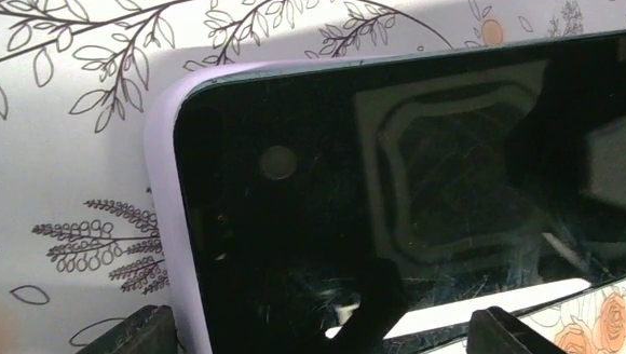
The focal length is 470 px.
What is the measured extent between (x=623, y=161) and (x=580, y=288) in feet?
0.125

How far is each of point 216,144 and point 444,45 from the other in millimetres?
98

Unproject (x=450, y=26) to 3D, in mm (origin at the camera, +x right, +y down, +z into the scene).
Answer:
(47, -52, 158)

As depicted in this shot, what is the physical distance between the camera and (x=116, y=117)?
96 millimetres

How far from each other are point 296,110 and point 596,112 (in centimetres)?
8.5

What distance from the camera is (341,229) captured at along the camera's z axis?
0.100 metres

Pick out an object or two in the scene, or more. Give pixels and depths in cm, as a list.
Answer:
- lilac case (165, 229): 9.4 cm
- black-screened phone (418, 196): 10.6 cm

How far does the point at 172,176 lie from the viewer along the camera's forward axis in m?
0.090

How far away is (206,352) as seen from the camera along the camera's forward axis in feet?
0.303

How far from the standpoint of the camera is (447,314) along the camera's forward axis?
11.0cm

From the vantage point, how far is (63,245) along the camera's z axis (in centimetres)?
9.0

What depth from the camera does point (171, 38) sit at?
0.103 metres

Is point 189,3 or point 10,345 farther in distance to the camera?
point 189,3

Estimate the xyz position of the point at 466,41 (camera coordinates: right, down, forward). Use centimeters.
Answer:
(5.4, -4.8, 16.3)

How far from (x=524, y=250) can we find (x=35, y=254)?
10.9 centimetres

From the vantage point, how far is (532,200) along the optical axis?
0.385 ft
